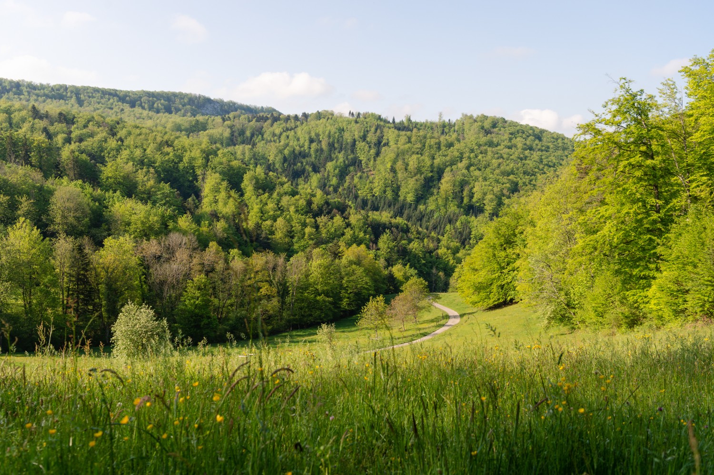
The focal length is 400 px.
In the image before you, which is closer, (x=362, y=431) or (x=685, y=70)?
(x=362, y=431)

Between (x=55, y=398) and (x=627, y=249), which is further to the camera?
(x=627, y=249)

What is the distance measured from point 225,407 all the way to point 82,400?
0.92 meters

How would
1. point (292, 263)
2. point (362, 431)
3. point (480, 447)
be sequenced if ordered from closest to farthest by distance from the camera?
point (480, 447)
point (362, 431)
point (292, 263)

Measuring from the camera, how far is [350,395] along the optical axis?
135 inches

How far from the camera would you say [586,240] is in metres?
22.3

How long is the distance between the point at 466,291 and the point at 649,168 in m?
34.9

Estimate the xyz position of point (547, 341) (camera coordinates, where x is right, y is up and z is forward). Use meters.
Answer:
(7.68, -4.18, 16.22)

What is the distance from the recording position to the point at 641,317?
22281mm

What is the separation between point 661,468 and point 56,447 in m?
2.94

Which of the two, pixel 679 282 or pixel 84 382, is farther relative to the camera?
pixel 679 282

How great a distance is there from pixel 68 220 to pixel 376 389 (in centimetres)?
7848

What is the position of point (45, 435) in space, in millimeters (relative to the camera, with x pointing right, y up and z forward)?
(-1581, -1004, 2039)

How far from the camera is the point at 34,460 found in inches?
70.4

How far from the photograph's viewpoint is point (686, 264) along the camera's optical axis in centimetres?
1844

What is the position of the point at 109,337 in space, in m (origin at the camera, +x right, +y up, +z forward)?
(-28.46, -11.51, 46.16)

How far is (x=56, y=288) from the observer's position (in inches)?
1687

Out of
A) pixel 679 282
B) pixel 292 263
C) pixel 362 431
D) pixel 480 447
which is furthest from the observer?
pixel 292 263

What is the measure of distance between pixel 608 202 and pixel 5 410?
25.4 meters

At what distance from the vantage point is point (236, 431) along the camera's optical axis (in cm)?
220

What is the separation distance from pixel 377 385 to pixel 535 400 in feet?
4.47

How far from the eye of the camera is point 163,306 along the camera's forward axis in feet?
169

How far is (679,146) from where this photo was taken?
65.8 ft
